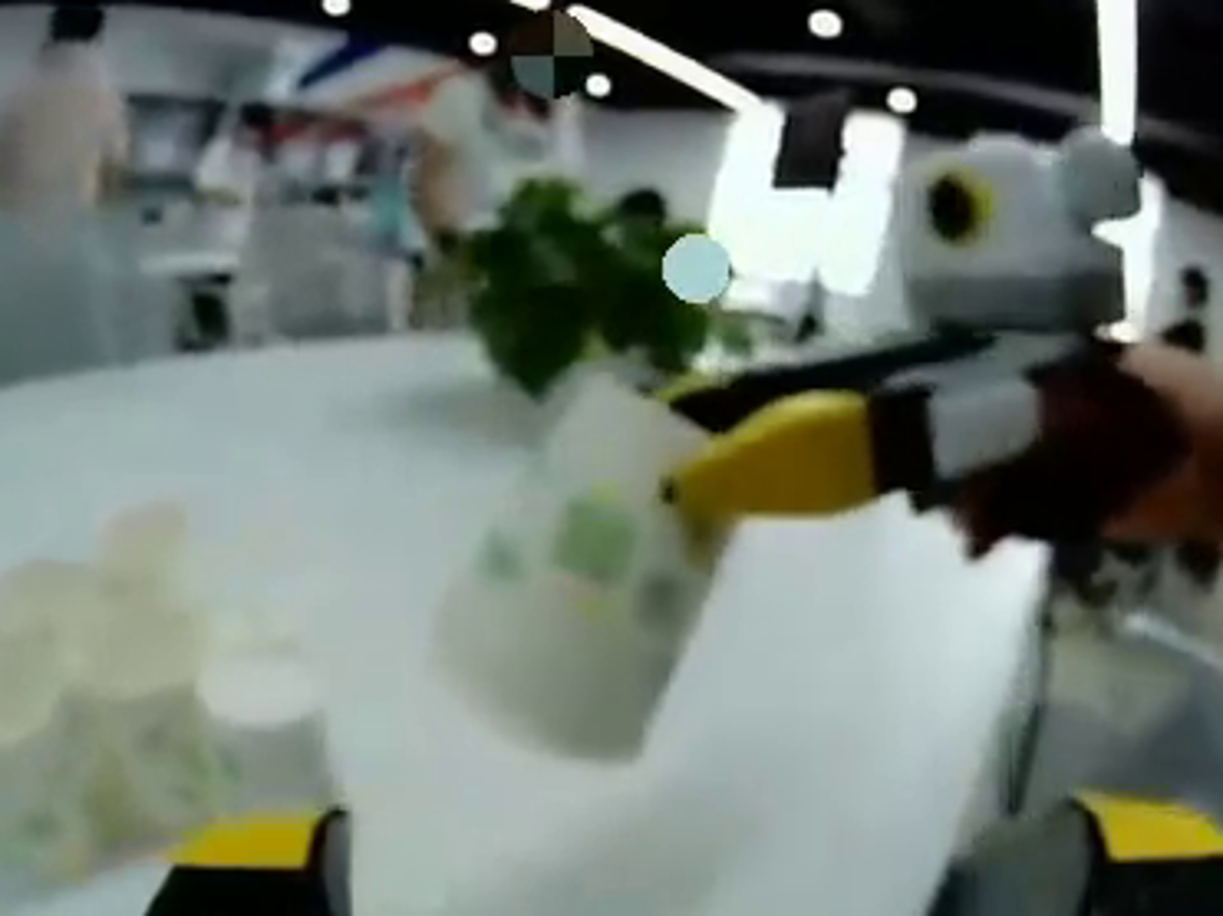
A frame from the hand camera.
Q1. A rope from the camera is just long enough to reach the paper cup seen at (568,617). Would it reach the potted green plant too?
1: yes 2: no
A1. 2

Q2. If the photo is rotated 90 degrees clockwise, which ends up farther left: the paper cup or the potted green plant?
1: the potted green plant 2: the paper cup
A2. 2

